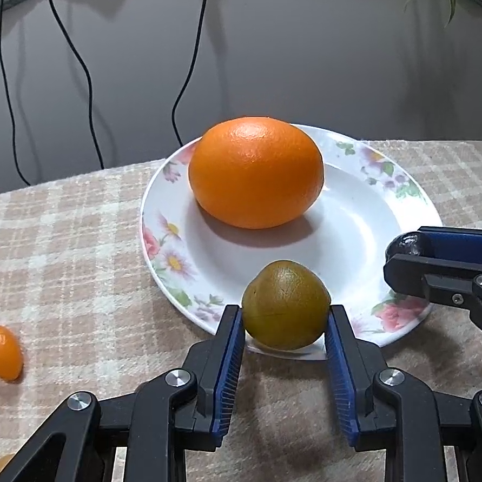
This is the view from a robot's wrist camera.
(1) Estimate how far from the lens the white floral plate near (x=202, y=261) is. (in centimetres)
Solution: Looks like 17.1 cm.
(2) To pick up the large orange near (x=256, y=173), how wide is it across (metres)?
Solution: It measures about 0.075 m.
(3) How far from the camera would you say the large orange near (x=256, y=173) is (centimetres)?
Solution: Its depth is about 16.5 cm.
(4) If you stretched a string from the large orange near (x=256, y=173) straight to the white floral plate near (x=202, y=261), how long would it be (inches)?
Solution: It comes to 2.1 in.
